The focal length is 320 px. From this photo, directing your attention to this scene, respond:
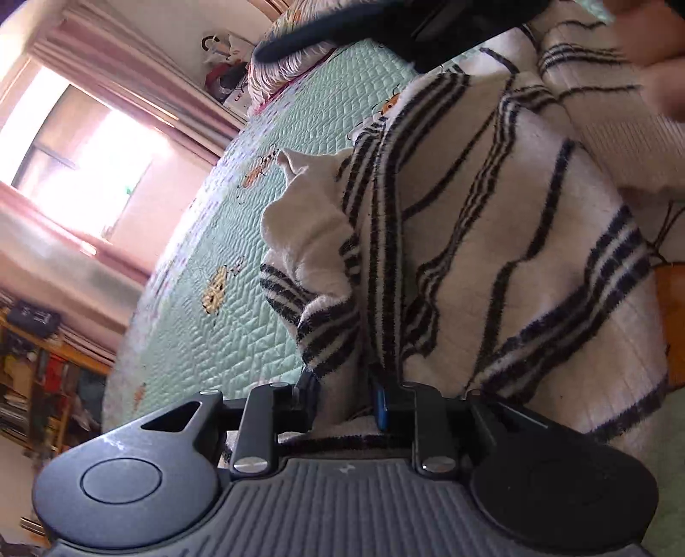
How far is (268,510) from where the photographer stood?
48mm

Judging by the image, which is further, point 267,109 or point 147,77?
point 147,77

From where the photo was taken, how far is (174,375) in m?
0.46

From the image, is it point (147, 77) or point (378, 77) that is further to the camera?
point (147, 77)

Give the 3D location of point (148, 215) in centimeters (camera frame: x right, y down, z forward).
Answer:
(-147.2, -59.5, 200.6)

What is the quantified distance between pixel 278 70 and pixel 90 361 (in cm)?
212.1

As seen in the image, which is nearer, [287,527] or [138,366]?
[287,527]

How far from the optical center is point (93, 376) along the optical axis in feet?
5.42

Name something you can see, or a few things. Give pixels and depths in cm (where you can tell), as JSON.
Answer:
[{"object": "bright window", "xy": [86, 142]}, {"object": "patterned pillow", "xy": [291, 59]}, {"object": "green quilted bedspread", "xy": [240, 334], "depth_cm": 33.4}, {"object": "cream knit sweater", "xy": [492, 223]}]

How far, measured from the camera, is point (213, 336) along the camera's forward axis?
1.278 feet

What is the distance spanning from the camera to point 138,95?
1.60 m

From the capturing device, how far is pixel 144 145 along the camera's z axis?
1875mm

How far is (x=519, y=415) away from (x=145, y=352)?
0.90 metres

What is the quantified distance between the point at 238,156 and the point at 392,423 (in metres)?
1.16

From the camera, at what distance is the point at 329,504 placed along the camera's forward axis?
5.0cm

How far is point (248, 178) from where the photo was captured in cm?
66.8

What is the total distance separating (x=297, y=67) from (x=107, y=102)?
178.1cm

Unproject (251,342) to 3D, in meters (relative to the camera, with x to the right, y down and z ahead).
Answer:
(-0.095, 0.047, 0.308)
